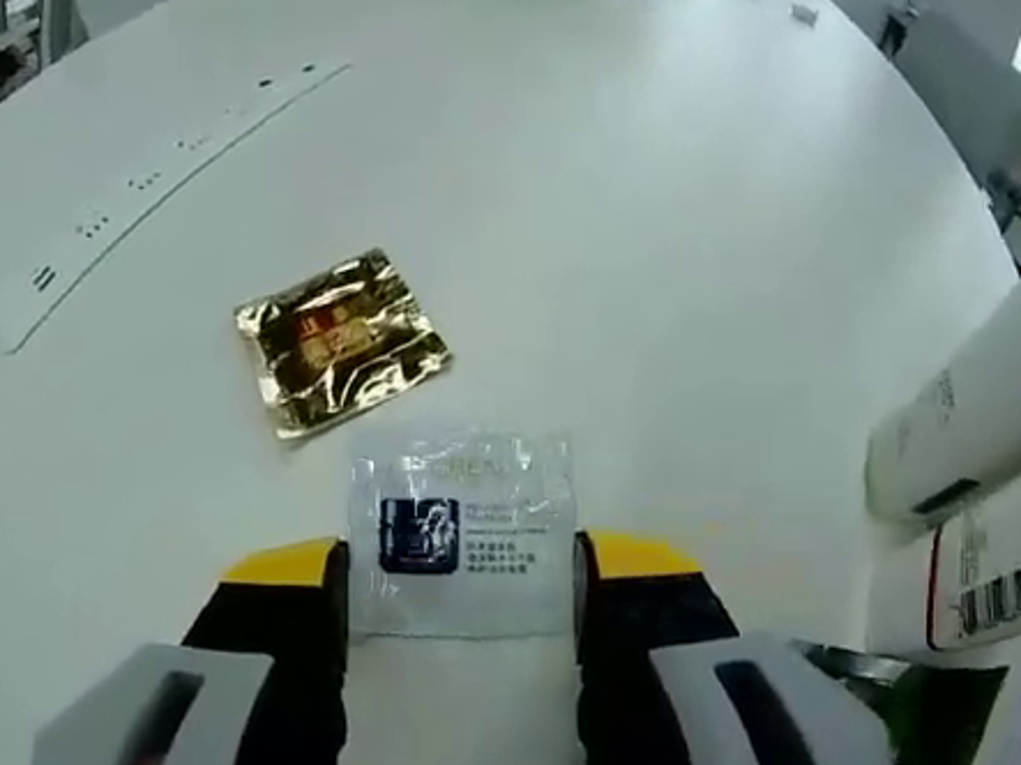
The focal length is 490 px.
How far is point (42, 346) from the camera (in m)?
0.168
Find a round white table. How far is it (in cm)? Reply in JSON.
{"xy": [676, 197], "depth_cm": 21.9}
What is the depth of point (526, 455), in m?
0.143
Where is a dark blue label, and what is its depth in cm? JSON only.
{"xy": [420, 538], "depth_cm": 12.8}
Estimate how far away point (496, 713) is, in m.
0.096
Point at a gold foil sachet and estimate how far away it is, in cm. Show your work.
Location: (335, 339)
Endpoints: (259, 378), (420, 308)
Size in pixels = sqrt((420 - 259)**2 + (378 - 308)**2) = 176 px
Real size ~ 6.3 cm
Distance = focal length * real size / size in pixels = 490 * 6.3 / 176 = 17.5 cm
